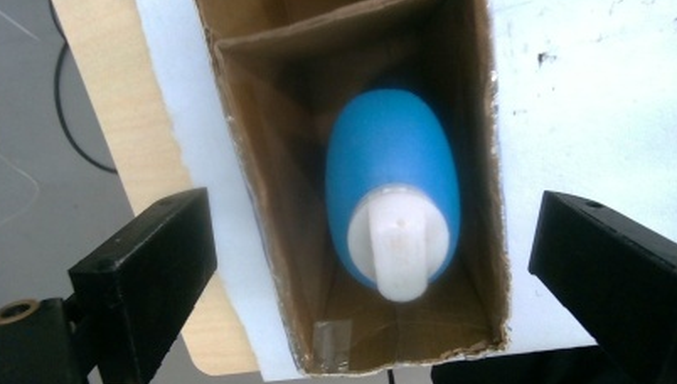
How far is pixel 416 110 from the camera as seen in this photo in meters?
0.144

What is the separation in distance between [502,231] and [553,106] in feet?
0.626

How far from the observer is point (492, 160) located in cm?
13.6

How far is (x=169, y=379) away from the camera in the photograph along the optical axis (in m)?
1.309

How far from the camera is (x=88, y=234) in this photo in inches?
45.34

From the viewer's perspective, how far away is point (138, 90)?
33.2cm

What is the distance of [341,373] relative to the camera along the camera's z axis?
17.4 cm

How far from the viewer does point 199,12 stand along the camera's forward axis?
0.437ft

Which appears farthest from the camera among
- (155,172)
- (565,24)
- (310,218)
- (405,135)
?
(155,172)

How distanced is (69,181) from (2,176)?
0.763 feet

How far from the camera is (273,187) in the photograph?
166 mm

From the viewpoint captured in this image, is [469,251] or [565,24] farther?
[565,24]

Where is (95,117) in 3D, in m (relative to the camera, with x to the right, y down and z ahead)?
(-0.701, -0.216, 1.041)

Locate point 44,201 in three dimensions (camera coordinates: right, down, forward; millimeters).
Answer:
(-929, 29, 1137)

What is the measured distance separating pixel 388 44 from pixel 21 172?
1.329m

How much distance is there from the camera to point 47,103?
105.0cm

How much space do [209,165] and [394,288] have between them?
267 millimetres

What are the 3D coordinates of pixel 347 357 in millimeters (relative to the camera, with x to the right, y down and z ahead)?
(5, 81, 179)

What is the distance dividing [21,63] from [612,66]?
1368 millimetres

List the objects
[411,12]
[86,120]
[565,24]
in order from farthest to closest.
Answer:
[86,120] > [565,24] > [411,12]

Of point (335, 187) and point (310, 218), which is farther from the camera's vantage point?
point (310, 218)

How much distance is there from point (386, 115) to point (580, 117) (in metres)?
0.219

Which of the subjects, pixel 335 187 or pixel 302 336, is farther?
pixel 302 336
